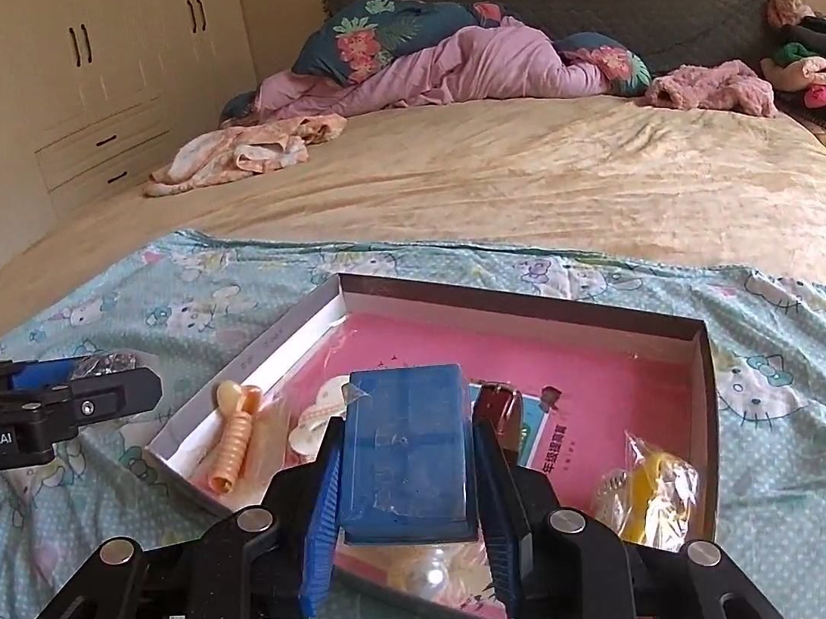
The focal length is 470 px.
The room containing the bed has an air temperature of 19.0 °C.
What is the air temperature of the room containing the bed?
19.0 °C
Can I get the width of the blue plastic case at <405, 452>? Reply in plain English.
Looks like 0.029m.
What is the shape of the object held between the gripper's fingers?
The object held by the gripper is a rectangular block with flat sides.
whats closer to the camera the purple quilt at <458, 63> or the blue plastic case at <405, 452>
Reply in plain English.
The blue plastic case, by the look of it.
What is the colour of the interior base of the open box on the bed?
Pink
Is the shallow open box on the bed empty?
No, the shallow open box contains several items.
